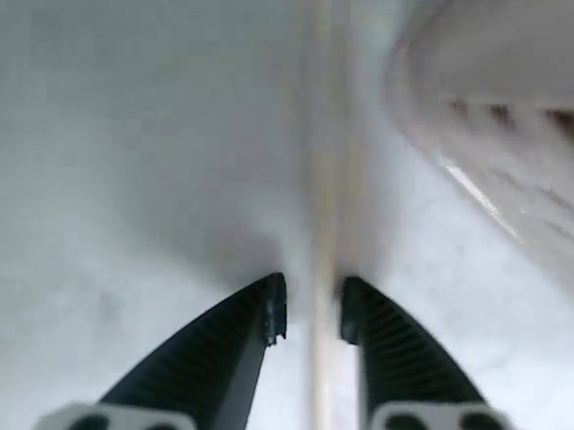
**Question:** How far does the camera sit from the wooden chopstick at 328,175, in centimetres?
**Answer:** 12.6

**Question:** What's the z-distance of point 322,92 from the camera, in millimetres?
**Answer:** 119

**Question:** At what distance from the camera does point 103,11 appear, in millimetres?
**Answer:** 112

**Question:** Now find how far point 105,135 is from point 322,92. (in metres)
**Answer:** 0.060

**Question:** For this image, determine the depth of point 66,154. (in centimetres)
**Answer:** 12.4

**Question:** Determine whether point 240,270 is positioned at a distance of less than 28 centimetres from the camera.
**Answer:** Yep

